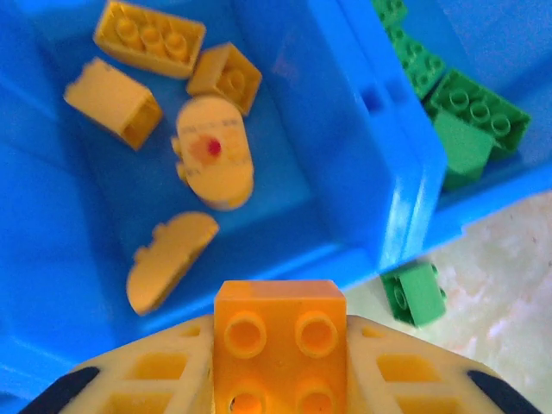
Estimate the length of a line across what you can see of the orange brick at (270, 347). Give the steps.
Physical span: about 2.9 cm
Edges: (214, 347), (347, 347)
Apparent span = 347 - 214 = 133 px
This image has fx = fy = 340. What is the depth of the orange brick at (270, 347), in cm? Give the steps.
Distance from the camera = focal length * physical span / apparent span = 340 * 2.9 / 133 = 7.4 cm
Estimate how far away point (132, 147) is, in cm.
22.0
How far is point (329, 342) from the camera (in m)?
0.074
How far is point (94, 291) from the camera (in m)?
0.172
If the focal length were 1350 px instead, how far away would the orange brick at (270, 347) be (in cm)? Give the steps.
Distance from the camera = focal length * physical span / apparent span = 1350 * 2.9 / 133 = 29.4 cm
